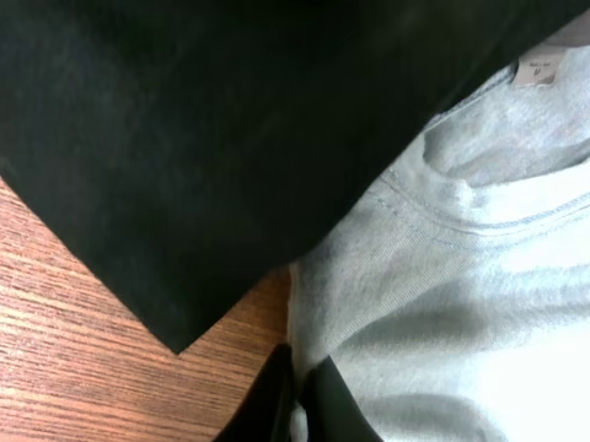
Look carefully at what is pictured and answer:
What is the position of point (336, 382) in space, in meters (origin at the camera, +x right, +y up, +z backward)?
(0.008, -0.029, -0.072)

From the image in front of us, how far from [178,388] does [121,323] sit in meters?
0.027

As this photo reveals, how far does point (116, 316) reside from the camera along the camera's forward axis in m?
0.112

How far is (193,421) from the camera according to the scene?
0.123 m

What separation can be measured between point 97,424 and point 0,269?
0.052 metres

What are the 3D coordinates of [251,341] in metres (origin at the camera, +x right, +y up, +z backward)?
(-0.013, -0.037, -0.122)

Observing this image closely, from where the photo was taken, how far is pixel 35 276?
10.5cm

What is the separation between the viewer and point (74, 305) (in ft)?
0.357

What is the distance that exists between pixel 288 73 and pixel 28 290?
9.8cm

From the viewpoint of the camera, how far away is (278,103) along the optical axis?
0.048 meters

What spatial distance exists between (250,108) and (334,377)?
0.051 m

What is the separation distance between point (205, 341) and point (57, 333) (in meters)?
0.040

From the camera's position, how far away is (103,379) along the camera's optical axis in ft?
0.375

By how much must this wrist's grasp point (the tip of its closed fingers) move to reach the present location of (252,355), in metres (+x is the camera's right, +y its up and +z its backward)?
(-0.014, -0.007, -0.027)

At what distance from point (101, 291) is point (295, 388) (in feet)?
0.205

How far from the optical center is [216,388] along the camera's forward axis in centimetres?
12.2

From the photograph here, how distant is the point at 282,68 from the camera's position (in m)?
0.045

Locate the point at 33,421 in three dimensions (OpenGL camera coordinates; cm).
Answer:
(-7.3, -5.6, -11.2)

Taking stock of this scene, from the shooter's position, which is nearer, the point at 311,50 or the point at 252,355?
the point at 311,50

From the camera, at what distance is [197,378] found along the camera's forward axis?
120 mm

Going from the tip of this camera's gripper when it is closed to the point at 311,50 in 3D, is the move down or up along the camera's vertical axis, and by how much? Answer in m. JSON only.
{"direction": "up", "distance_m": 0.053}

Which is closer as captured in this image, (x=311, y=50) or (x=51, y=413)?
(x=311, y=50)

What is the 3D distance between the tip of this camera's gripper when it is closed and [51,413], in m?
0.075
